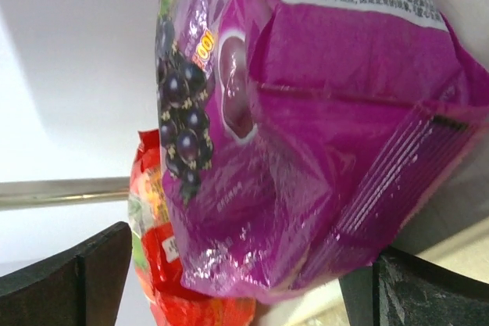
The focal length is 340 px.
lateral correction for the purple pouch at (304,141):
Right
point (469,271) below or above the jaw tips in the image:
Below
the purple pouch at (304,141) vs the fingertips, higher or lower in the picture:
Higher
